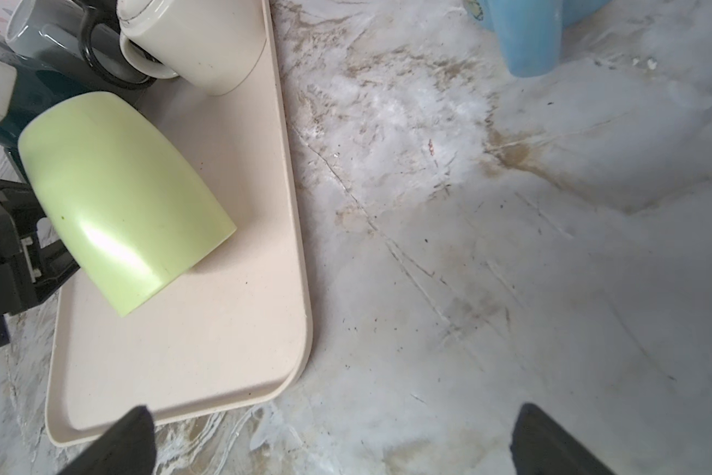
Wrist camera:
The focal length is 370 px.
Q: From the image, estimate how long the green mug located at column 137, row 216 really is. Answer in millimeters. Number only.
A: 114
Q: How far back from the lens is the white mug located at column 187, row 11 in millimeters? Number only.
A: 248
